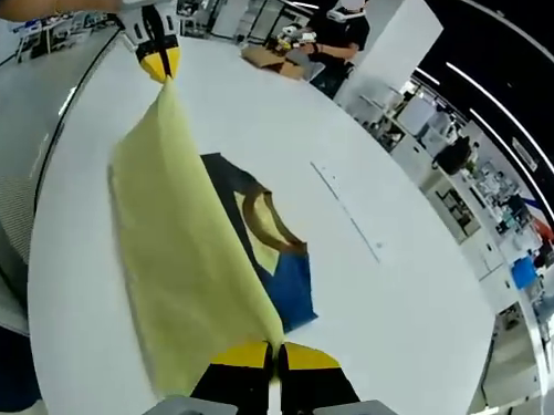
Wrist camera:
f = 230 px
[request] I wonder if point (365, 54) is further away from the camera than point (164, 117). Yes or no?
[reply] Yes
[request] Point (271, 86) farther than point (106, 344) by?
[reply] The additional distance from the camera to point (271, 86), beyond point (106, 344), is 74.7 cm.
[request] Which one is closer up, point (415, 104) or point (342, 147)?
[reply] Out of point (415, 104) and point (342, 147), closest to the camera is point (342, 147).
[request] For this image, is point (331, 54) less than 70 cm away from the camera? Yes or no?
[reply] No
